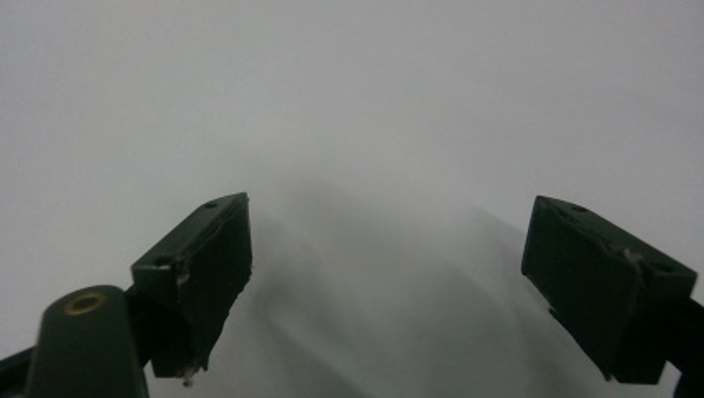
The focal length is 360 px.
distance camera to the point at x=437, y=131: 17.0 centimetres
camera depth of the point at x=367, y=345: 12.4 centimetres
the point at x=517, y=237 depth: 14.5 centimetres
